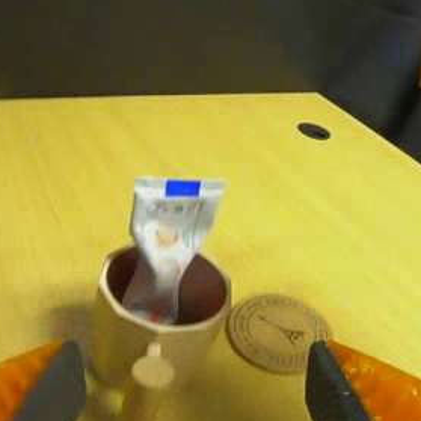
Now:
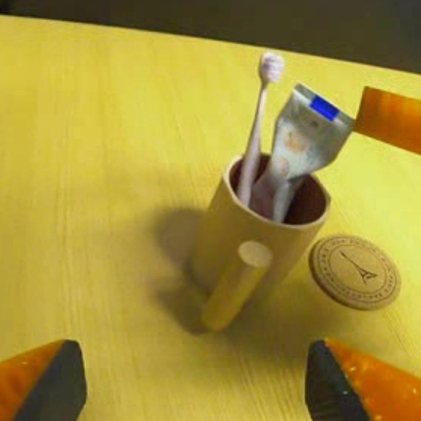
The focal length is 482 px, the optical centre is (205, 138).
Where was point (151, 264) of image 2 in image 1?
hidden
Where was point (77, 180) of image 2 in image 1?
out of view
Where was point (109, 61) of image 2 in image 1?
out of view
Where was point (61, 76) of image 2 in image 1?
out of view
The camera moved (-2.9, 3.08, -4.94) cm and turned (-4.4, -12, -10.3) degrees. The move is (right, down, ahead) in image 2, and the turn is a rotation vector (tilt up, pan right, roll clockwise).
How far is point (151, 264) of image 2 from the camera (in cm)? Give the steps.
In image 1: hidden, so can't triangulate
Estimated depth ≈ 35.1 cm
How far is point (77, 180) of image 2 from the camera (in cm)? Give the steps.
In image 1: out of view, so can't triangulate
Estimated depth ≈ 40.1 cm
